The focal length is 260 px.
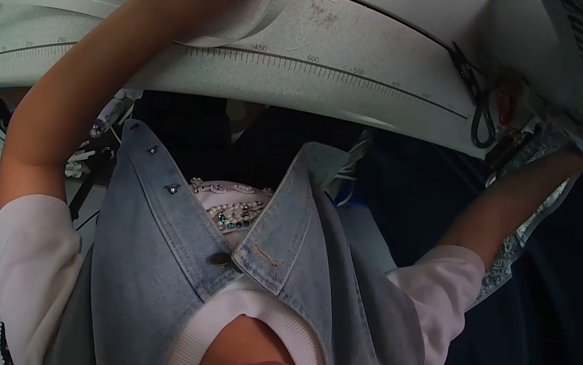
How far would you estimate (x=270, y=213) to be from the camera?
0.217 metres

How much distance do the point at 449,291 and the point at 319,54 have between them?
0.267 metres

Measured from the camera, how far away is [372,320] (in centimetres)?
19.8

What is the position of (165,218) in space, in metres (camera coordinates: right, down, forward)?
(-0.110, 0.033, 0.206)

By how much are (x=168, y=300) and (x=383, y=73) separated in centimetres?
28.4

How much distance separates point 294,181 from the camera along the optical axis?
0.889ft

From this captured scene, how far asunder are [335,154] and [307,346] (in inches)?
13.97

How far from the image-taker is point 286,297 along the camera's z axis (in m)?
0.189

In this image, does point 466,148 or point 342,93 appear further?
point 466,148

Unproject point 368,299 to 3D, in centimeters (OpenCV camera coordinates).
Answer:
(7.6, 11.0, 21.6)

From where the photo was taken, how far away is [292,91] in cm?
23.4

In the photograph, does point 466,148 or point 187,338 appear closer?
point 187,338

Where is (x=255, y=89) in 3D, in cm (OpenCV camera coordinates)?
(-3.2, -8.7, 22.6)

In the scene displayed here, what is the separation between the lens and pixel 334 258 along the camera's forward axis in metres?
0.245

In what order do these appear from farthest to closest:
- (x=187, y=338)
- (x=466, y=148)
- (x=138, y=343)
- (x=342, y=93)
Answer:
(x=466, y=148) > (x=342, y=93) > (x=187, y=338) > (x=138, y=343)

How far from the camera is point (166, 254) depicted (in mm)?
183

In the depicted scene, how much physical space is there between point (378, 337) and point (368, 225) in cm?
93.5

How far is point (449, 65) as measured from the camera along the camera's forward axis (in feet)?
0.776

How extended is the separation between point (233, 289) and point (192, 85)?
0.619 feet

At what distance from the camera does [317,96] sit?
0.790ft

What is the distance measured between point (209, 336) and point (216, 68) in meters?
0.226

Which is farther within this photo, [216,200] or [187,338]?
[216,200]

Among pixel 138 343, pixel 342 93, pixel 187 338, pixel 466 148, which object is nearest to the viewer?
pixel 138 343
